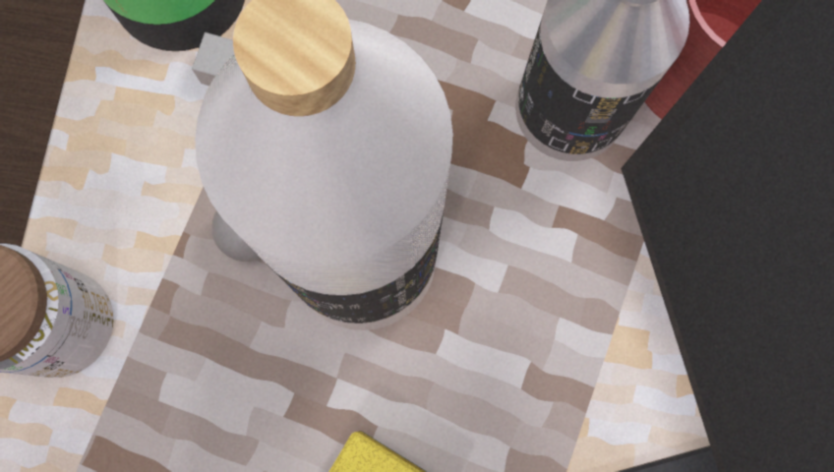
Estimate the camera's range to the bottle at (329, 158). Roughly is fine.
Approximately 0.25 m.
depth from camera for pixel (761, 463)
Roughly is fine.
Around 0.33 m.
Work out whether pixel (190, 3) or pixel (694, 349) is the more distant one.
Pixel (190, 3).
